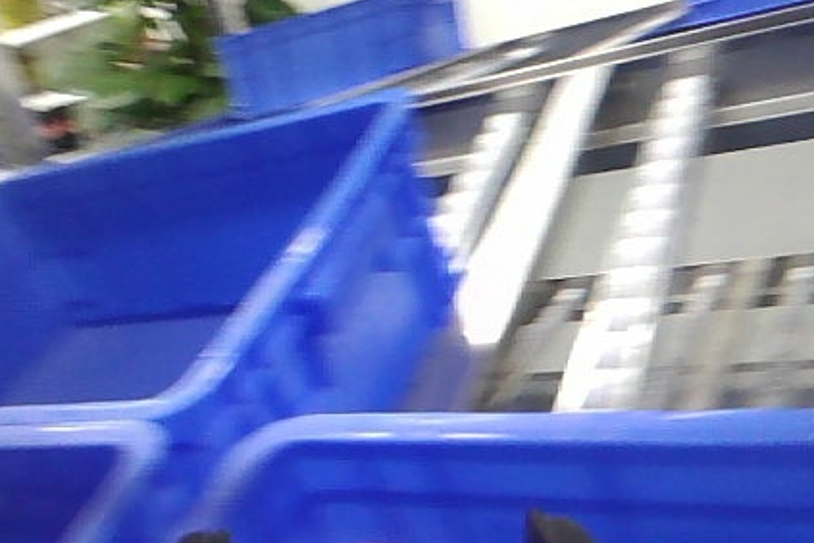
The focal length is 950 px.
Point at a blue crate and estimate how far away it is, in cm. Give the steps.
Position in the image: (291, 62)
Edges: (228, 81), (457, 16)
Size in pixels = sqrt((457 - 228)^2 + (81 - 16)^2) = 238 px
Actual size ≈ 47.7 cm
Depth = focal length * actual size / size in pixels = 950 * 47.7 / 238 = 190.4 cm
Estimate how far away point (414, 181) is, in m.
0.637
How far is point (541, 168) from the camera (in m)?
0.807
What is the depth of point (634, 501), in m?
0.326
